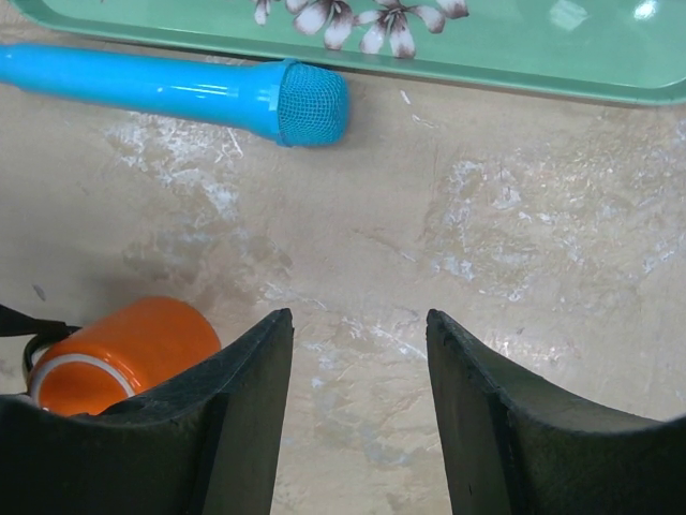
**Question:** If the camera swivels sideways, in which direction, right or left, does the crowded green tray at [620, 50] get centred before it is lost?
**Answer:** right

**Question:** Putting the orange mug at [147, 342] and the blue microphone at [279, 99] in a lunchbox without changing their sideways order in the image, on which side does the orange mug at [147, 342] end up: left or right?
**Answer:** left

**Question:** Suppose the robot spins its wrist half a turn around the camera's viewing axis. Would the orange mug at [147, 342] then appear right or left of the blue microphone at [279, 99]?
**Answer:** right

**Question:** Scanning the photo from top to bottom, do you reach the blue microphone at [279, 99] before the orange mug at [147, 342]?
**Answer:** yes

